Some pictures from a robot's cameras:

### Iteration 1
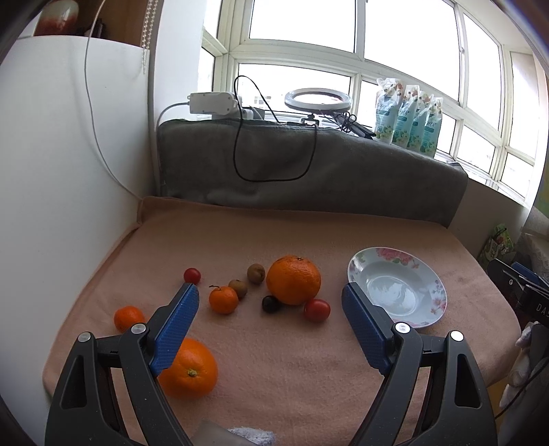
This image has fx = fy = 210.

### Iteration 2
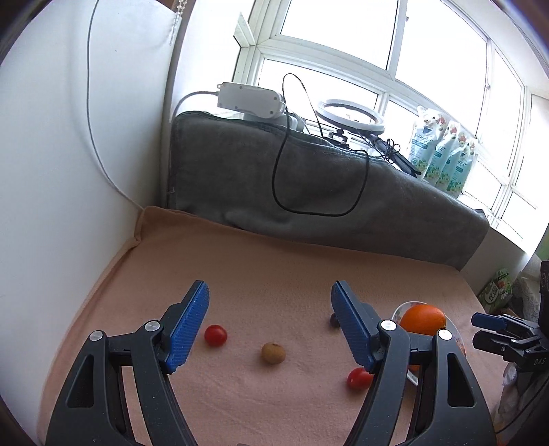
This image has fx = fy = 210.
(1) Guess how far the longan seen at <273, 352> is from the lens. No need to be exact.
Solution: Roughly 202 mm.
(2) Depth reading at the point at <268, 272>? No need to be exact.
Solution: Roughly 327 mm.
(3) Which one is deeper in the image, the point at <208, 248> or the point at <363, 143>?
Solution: The point at <363, 143>.
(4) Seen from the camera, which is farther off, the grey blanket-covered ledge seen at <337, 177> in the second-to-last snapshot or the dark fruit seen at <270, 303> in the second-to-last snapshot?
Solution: The grey blanket-covered ledge.
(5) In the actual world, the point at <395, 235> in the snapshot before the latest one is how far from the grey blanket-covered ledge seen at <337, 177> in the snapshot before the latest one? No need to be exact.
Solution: Roughly 196 mm.
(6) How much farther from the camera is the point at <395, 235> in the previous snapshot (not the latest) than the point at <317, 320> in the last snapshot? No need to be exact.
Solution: 163 mm.
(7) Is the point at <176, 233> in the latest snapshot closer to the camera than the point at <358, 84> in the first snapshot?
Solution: Yes.
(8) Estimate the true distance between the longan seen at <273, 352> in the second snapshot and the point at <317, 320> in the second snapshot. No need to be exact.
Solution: Roughly 91 mm.
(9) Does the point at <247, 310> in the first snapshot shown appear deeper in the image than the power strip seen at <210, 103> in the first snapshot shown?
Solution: No.
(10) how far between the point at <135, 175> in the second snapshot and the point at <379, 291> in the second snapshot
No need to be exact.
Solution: Roughly 459 mm.
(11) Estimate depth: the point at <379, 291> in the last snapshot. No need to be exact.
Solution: Roughly 339 mm.
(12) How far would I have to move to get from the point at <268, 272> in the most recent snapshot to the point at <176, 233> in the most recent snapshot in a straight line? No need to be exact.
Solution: Roughly 172 mm.
